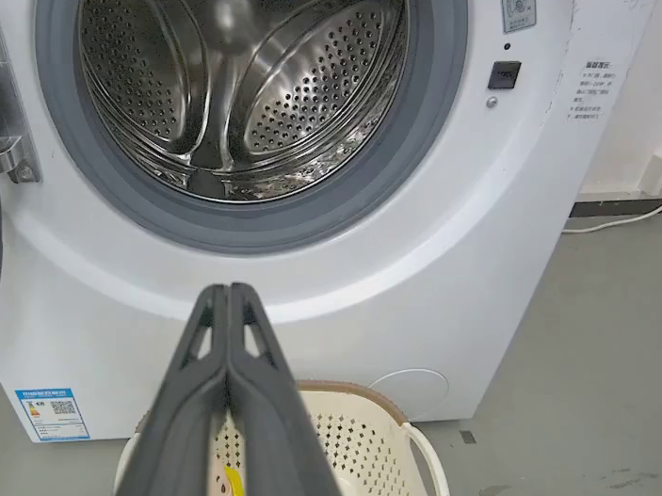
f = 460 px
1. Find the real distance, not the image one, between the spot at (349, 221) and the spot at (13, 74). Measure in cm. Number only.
31.4
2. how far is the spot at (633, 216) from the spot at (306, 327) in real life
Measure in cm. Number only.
102.0
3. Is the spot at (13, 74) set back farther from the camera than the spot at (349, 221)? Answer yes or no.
No.
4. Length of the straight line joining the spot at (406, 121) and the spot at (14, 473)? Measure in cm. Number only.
64.1
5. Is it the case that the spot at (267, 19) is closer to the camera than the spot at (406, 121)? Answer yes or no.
No.
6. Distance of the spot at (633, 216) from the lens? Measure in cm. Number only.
120.6
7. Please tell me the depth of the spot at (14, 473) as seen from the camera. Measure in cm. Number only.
53.0
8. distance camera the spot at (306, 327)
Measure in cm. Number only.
50.1
